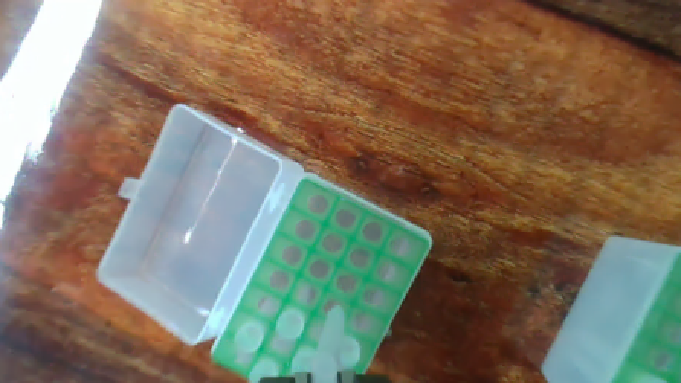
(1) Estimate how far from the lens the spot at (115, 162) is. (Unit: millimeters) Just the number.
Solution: 529
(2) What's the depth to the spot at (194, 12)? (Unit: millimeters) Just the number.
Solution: 520
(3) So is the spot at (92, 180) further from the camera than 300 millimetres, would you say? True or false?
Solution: True.
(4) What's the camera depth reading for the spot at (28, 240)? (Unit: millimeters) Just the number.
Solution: 535
